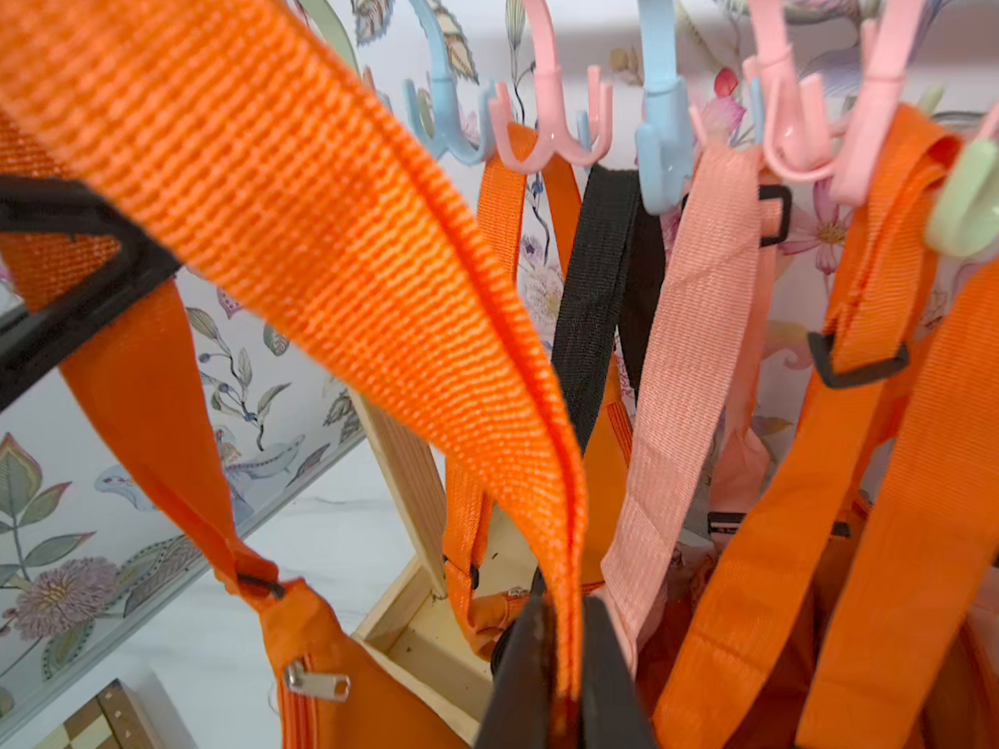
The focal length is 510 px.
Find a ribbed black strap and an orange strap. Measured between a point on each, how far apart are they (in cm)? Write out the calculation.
Ribbed black strap: pixel (610, 195), depth ≈ 22.2 cm
Orange strap: pixel (271, 176), depth ≈ 6.0 cm
Difference across the image ≈ 6.9 cm
Depth difference = 22.2 - 6.0 = 16.2 cm
Straight-line distance = √(difference across the image² + depth difference²) = √(6.9² + 16.2²) = 17.6 cm
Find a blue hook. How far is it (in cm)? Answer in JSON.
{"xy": [666, 132], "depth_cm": 19.4}
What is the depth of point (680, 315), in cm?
20.7
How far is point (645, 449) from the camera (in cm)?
23.4
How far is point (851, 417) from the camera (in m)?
0.176
